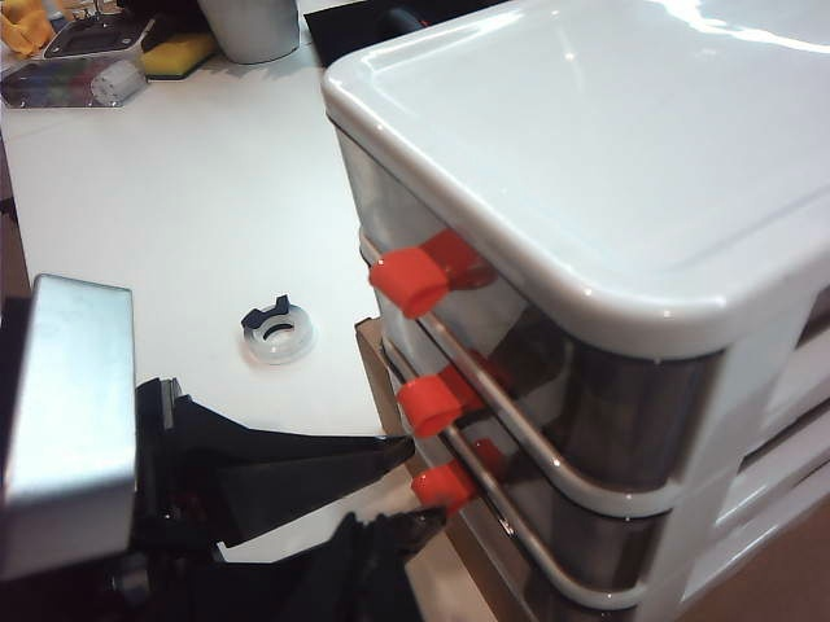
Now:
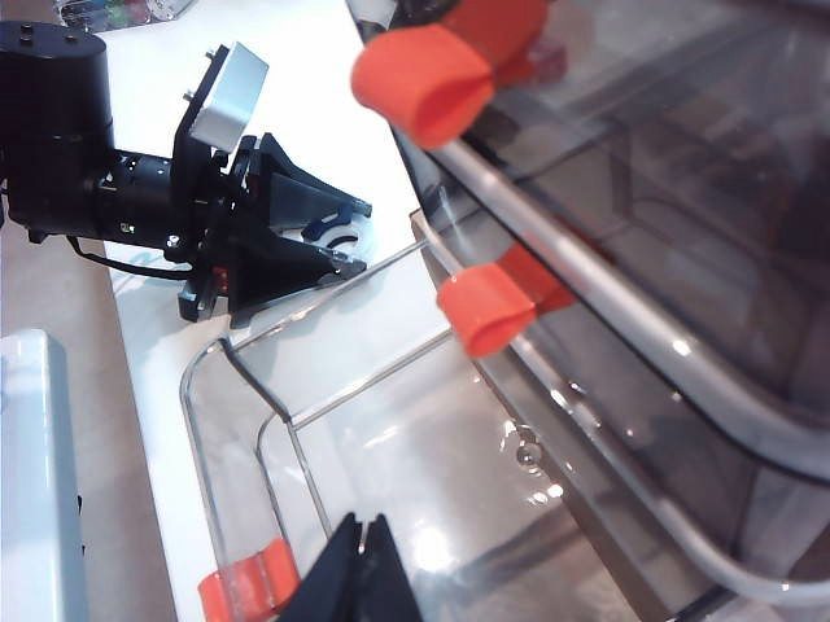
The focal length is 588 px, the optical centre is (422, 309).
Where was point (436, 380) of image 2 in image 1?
hidden
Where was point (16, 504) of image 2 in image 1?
out of view
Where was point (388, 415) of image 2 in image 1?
hidden
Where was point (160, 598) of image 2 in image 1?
out of view
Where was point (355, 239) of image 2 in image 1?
[291, 330]
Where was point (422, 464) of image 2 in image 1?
hidden
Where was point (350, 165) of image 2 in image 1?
[288, 262]
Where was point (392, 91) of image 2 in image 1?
[396, 288]
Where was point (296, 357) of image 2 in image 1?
hidden
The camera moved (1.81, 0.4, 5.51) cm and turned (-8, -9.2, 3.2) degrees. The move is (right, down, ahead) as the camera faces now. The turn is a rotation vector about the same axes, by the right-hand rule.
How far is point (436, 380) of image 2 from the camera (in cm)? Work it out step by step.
Match in image 1: hidden, so can't triangulate
Depth by eye ~ 31.1 cm
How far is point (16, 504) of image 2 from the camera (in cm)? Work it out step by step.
Match in image 1: out of view, so can't triangulate
Depth by eye ~ 34.8 cm
